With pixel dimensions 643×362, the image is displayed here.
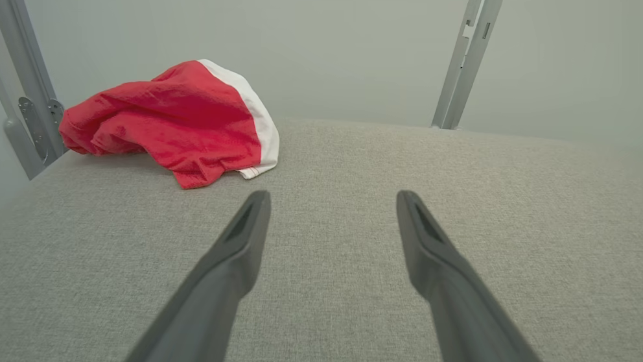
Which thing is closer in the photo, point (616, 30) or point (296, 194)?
point (296, 194)

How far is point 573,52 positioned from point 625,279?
71.7cm

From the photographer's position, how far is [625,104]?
0.821 meters

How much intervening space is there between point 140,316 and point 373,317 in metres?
0.159

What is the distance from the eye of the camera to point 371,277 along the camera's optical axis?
248mm

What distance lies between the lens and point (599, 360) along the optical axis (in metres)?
0.213

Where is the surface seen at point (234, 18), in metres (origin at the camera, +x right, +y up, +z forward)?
(-0.190, 0.357, 0.691)

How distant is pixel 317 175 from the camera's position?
35.2 centimetres

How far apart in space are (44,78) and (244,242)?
0.955 m

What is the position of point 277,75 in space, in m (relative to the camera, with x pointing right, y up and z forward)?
(-0.107, 0.255, 0.765)

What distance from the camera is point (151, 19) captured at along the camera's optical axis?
68.2 centimetres

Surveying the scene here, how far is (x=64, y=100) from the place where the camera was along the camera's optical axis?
773 millimetres

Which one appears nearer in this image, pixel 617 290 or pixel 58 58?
pixel 617 290

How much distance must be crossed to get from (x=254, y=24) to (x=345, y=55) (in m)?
0.215

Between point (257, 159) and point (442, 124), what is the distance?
2.176 ft

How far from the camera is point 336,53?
0.741 m

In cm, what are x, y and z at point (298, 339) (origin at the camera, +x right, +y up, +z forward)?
(-1.5, -10.5, 20.8)

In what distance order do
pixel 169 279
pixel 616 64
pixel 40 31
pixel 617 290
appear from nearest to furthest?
pixel 169 279 < pixel 617 290 < pixel 40 31 < pixel 616 64

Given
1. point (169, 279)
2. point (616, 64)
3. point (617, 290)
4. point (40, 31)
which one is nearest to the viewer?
point (169, 279)

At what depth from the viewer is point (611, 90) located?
2.631 ft

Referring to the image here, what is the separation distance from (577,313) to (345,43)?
2.178ft

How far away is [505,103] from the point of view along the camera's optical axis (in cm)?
82.5

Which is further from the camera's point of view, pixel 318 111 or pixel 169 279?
pixel 318 111
